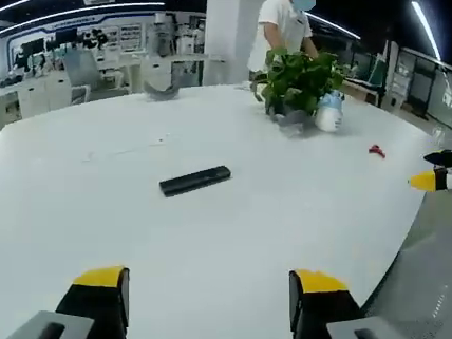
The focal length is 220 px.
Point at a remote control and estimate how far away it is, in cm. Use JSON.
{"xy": [195, 181], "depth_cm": 45.1}
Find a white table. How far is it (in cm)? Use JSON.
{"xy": [179, 247], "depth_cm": 31.7}
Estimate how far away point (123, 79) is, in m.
2.292
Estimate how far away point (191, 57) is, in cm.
266.1
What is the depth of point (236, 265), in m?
0.293
